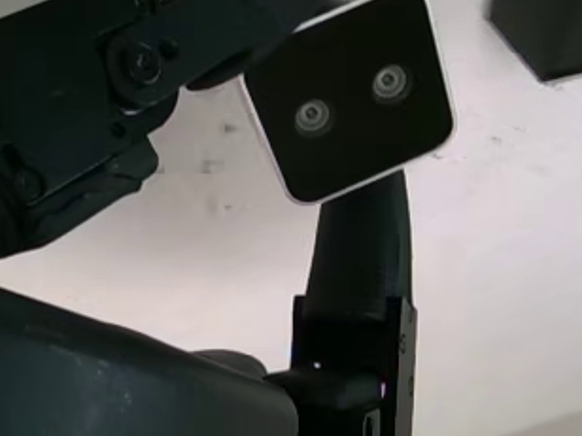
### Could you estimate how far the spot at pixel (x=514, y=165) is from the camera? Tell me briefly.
Roughly 34.3 cm.

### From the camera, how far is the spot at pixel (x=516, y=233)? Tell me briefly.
I'd estimate 39.4 cm.

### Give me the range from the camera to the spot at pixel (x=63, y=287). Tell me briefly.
It's 29.6 cm away.

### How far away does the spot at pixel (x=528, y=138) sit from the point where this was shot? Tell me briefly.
Approximately 33.0 cm.

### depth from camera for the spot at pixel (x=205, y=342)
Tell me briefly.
That's 36.4 cm.

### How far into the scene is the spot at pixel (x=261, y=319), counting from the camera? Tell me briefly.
36.6 cm from the camera.

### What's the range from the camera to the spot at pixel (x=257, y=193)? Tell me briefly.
The camera is 29.4 cm from the spot at pixel (x=257, y=193).

